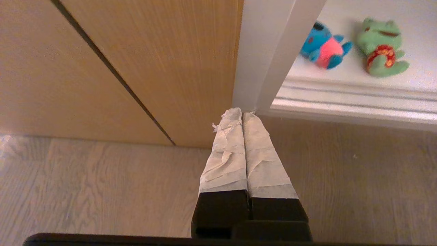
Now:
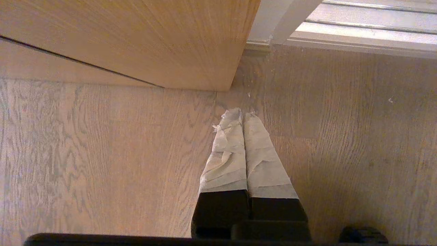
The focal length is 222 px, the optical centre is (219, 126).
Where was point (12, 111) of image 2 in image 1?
[47, 163]
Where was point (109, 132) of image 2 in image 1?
[125, 182]
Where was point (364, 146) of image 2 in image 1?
[342, 195]
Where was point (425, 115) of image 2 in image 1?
[386, 169]
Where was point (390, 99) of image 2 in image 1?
[355, 156]
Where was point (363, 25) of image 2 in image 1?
[320, 101]
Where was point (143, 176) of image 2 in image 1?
[149, 223]
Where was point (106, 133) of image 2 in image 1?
[122, 182]
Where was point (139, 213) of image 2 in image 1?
out of view
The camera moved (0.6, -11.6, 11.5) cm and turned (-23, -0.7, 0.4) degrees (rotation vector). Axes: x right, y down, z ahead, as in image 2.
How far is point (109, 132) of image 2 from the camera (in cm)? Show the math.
Match in image 1: (125, 182)
Lens distortion: small
Corrected for the turn = (125, 182) rotated by (23, 0.7, -0.4) degrees = (130, 92)
Parallax in y = 92 - 132 = -40 px
Pixels from centre = 92 - 126 = -34 px
Depth = (focal length × move down - pixels from centre × move ahead) / parallax = (222 × (-11.6) - (-34) × 11.5) / (-40) = (-2575.2 - (-391)) / (-40) = -2184.2 / (-40) = 54.6 cm
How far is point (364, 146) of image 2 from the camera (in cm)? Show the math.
Match in image 1: (342, 195)
Lens distortion: small
Corrected for the turn = (342, 195) rotated by (23, 0.7, -0.4) degrees = (341, 103)
Parallax in y = 103 - 146 = -43 px
Pixels from centre = 103 - 126 = -23 px
Depth = (focal length × move down - pixels from centre × move ahead) / parallax = (222 × (-11.6) - (-23) × 11.5) / (-43) = (-2575.2 - (-264.5)) / (-43) = -2310.7 / (-43) = 53.7 cm
